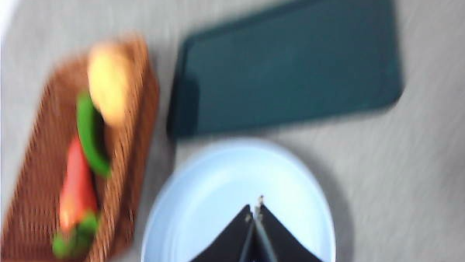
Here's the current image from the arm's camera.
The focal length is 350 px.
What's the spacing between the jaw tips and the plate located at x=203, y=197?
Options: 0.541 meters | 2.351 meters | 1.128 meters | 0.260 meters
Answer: 0.260 meters
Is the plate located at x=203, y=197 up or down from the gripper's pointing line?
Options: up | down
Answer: down
